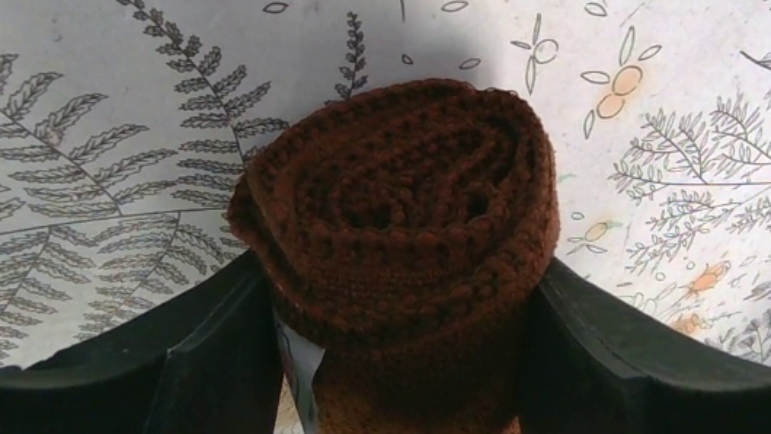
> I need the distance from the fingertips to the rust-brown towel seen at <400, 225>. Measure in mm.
37
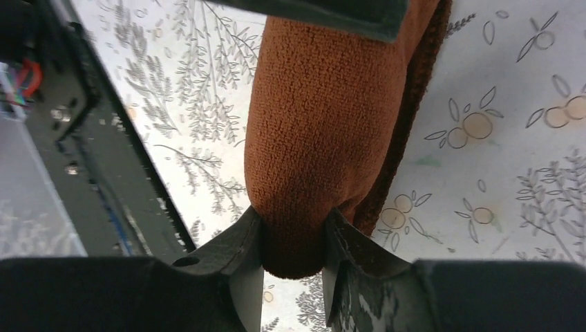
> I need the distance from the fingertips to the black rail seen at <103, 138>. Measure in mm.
196
